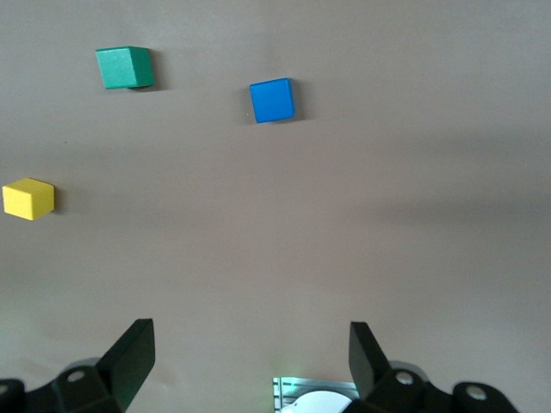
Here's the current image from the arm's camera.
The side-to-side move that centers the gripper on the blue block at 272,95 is 0.007 metres right.
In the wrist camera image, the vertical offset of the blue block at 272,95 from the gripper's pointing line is 0.172 metres up.
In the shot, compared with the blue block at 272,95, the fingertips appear lower.
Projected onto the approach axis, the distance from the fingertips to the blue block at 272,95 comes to 0.280 metres.
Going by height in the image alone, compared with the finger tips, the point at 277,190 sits higher.
